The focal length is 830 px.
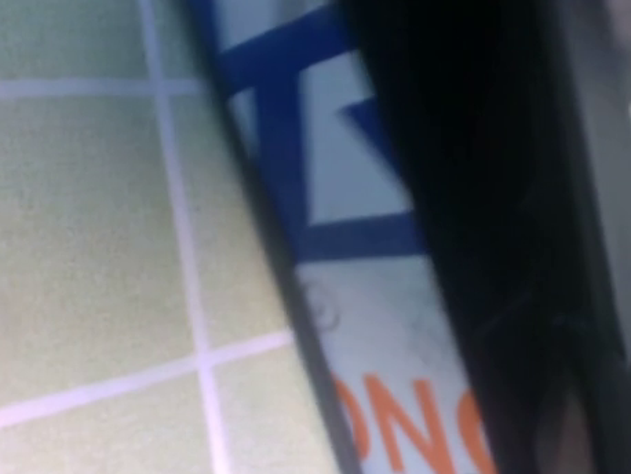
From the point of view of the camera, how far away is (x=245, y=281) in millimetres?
153

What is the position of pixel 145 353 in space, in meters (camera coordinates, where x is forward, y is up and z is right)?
(0.139, -0.019, -0.028)

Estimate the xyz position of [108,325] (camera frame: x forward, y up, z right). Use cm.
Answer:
(13.6, -1.4, -3.4)

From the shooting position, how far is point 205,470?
0.472 feet

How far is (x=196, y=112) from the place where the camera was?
0.150m

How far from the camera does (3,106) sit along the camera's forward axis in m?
0.129

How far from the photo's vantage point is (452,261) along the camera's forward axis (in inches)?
4.84

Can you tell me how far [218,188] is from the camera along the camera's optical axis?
0.152 meters

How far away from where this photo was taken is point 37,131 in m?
0.132

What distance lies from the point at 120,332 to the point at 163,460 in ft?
0.075

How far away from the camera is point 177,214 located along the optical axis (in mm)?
146

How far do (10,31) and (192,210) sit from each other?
4.1 centimetres

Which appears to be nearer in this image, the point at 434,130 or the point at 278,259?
the point at 434,130

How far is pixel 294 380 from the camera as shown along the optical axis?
15.8cm

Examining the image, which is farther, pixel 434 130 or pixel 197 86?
pixel 197 86

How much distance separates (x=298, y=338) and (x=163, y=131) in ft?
0.151

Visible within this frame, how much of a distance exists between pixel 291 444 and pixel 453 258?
0.179ft

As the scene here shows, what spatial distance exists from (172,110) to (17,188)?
3.2 cm

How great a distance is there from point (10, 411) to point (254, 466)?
0.046m

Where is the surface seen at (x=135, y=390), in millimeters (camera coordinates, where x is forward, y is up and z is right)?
(137, -25, -30)
